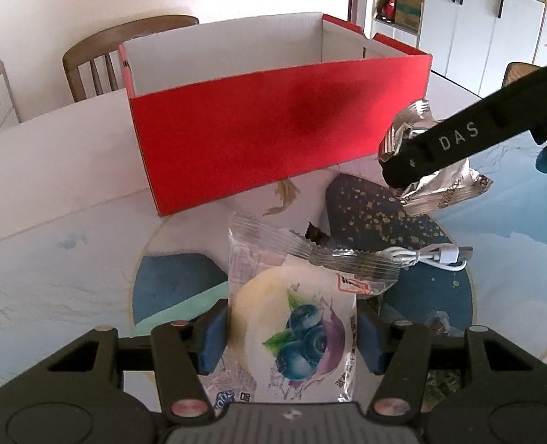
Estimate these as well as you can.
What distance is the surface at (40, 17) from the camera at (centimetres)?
76.5 centimetres.
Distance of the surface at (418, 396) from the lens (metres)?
Roughly 0.060 metres from the viewpoint.
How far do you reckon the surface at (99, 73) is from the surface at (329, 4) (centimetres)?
Straight line: 87.0 centimetres.
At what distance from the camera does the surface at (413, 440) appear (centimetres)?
Depth: 4.7 centimetres.
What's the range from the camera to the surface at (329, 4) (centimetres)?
Its depth is about 112.8 centimetres.
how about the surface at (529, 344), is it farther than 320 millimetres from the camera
nope
